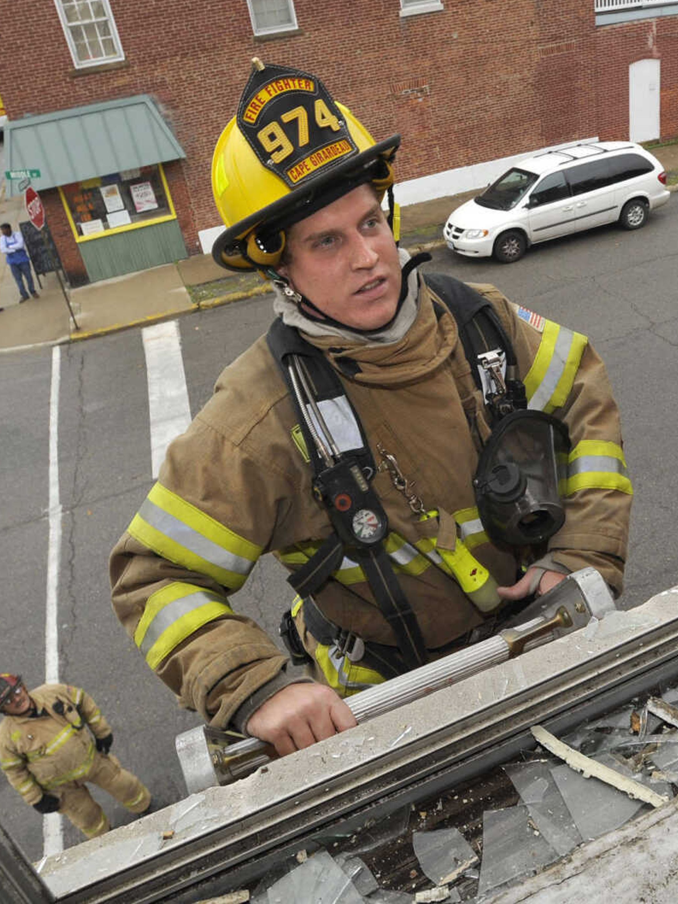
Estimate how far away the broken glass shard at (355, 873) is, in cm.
130.6
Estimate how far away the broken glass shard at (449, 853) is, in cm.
130.5
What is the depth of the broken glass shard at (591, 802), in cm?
130.1
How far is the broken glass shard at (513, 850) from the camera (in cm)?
127.1
